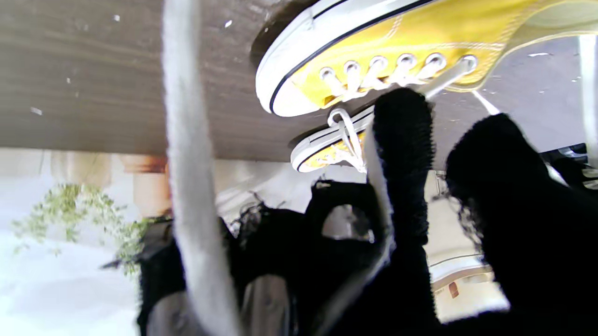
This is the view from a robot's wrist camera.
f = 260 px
Question: The spot at pixel (45,89) and the spot at pixel (108,231): which is further from the camera?
Answer: the spot at pixel (108,231)

Question: I'm trying to tell which is farther from the camera, the spot at pixel (114,124) or the spot at pixel (35,77).
Answer: The spot at pixel (114,124) is further away.

Question: How far apart are the spot at pixel (35,77) and the spot at pixel (114,124) in real space, point to point?
Answer: Around 0.093m, point to point.

Question: Calculate the distance from the spot at pixel (72,91) to the spot at pixel (546,21).
Answer: That's roughly 0.425m.

Question: Estimate the camera's range to the spot at pixel (206,77).
Answer: Roughly 0.232m.

